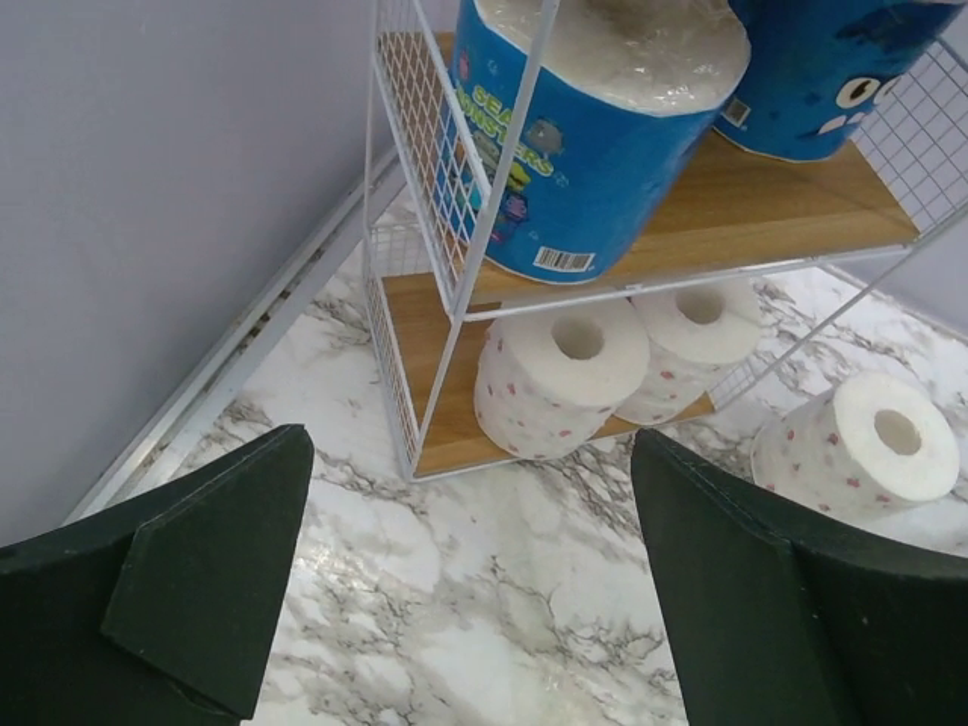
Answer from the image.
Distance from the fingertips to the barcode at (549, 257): 13.5 centimeters.
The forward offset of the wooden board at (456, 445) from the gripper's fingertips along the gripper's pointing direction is 18.4 centimeters.
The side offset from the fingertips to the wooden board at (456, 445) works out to 2.0 centimeters left.
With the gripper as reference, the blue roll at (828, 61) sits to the right.
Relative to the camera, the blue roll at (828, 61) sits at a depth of 30.1 centimeters.
